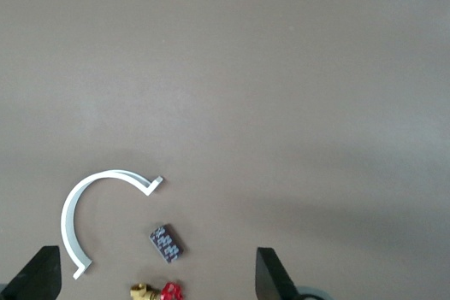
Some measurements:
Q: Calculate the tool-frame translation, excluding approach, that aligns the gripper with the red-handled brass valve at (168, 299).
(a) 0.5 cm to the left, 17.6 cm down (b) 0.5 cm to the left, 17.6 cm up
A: a
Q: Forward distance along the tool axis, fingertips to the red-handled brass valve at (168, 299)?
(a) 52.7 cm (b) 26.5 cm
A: b
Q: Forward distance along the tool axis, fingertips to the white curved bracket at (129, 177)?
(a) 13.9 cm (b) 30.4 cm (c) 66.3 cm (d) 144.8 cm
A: b
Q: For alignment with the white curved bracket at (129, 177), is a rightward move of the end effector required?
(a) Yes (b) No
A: b
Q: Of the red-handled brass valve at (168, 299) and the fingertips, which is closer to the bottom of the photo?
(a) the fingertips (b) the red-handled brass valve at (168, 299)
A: b
